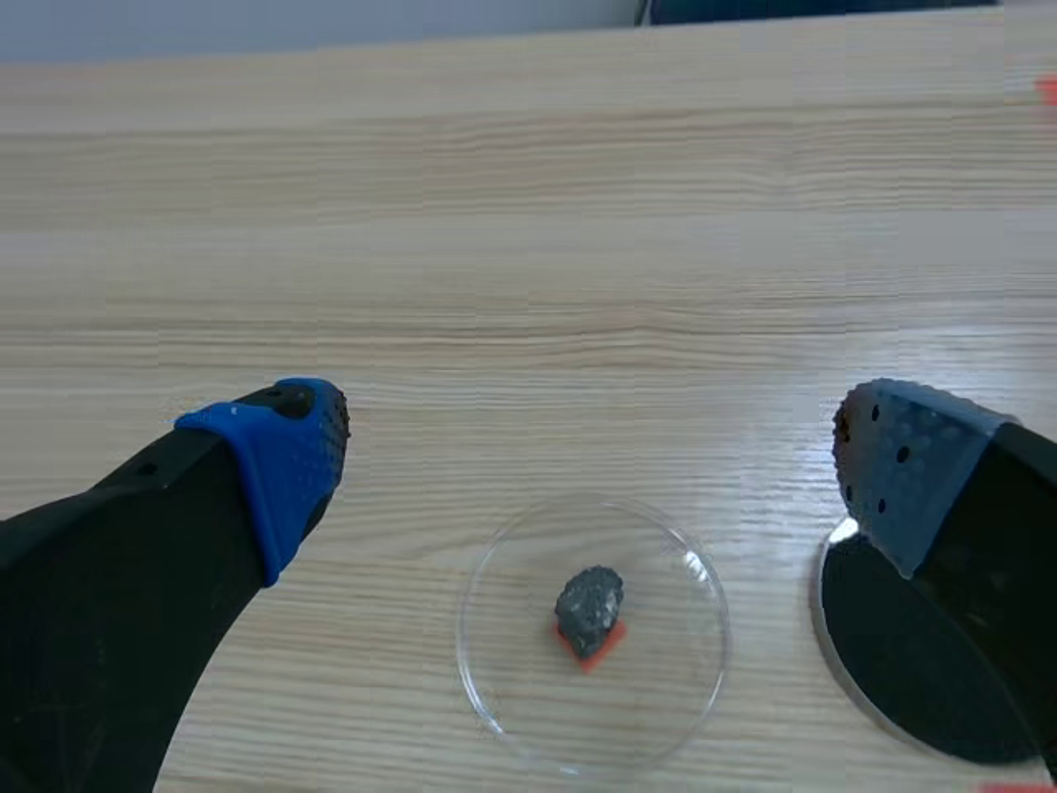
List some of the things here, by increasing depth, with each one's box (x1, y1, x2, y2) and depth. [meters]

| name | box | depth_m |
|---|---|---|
| black round disc | [813, 519, 1037, 765] | 0.209 |
| dark gray rock | [555, 567, 624, 659] | 0.209 |
| clear glass dish | [457, 494, 730, 778] | 0.213 |

